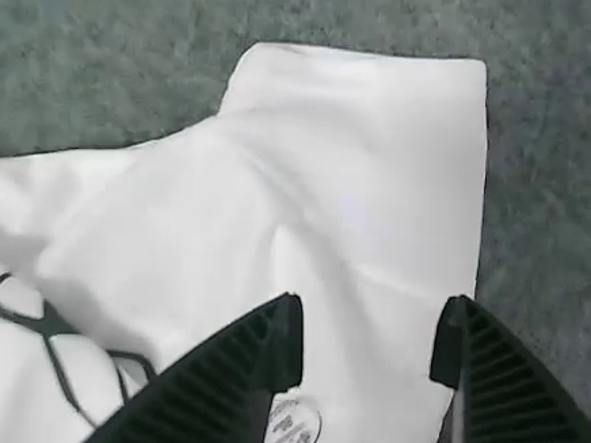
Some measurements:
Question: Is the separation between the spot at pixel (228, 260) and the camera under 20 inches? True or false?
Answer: True

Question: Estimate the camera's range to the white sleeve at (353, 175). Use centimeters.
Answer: 25.3 centimeters

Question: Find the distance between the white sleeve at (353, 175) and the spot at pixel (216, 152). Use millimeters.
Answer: 56 millimeters

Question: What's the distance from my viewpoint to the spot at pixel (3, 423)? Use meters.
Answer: 0.247 meters

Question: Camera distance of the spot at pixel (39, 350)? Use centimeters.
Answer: 24.7 centimeters

